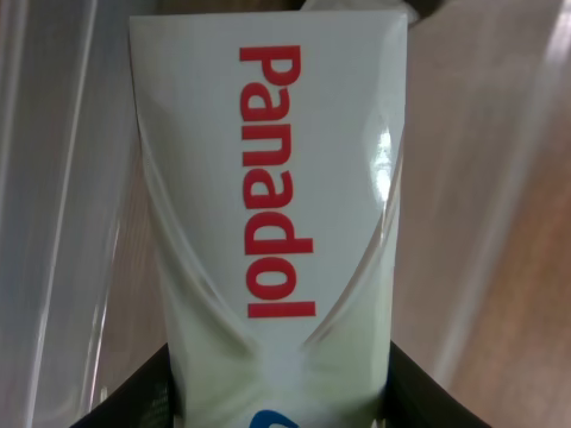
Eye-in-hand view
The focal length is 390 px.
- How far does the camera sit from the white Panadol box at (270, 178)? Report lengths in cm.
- About 6.8 centimeters
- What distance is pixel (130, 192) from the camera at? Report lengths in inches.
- About 7.6 inches
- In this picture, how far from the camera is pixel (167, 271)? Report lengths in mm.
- About 70 millimeters
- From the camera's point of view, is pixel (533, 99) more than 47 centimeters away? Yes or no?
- No
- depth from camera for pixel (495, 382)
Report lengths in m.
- About 0.245 meters
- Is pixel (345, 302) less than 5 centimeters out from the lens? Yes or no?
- No
